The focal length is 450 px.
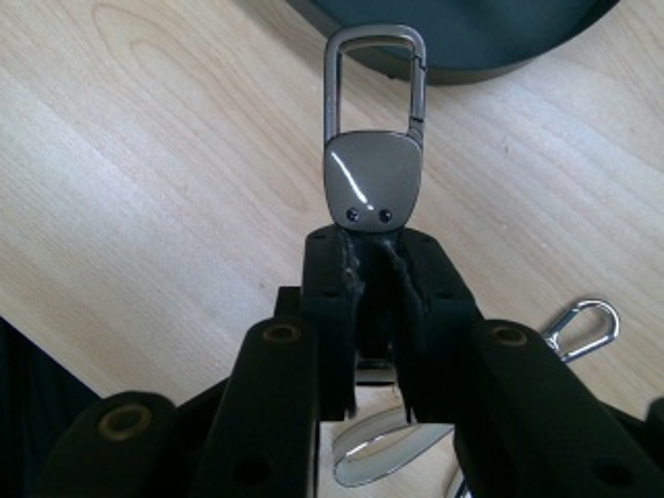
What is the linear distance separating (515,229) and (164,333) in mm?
169

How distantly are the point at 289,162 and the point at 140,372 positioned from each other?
0.122 meters

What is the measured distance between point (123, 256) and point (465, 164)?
0.161 meters

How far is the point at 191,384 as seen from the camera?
215 millimetres

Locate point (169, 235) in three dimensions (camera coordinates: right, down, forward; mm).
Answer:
(-74, -6, 205)

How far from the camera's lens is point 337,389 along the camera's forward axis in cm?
8.0

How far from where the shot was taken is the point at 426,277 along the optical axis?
0.086m

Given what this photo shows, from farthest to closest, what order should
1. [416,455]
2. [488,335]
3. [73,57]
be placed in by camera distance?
1. [416,455]
2. [73,57]
3. [488,335]

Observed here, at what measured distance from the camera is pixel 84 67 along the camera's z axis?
0.195 meters

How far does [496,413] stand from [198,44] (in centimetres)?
19.0

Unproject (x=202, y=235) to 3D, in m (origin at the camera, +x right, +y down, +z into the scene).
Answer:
(-0.059, -0.006, 0.205)

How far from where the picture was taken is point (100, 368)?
213mm

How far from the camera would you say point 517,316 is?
21.1 cm

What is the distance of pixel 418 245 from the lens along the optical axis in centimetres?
9.9

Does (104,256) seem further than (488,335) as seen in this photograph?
Yes

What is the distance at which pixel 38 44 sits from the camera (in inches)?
7.61

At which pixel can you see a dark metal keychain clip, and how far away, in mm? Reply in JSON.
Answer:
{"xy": [372, 146], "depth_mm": 86}

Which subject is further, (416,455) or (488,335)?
(416,455)
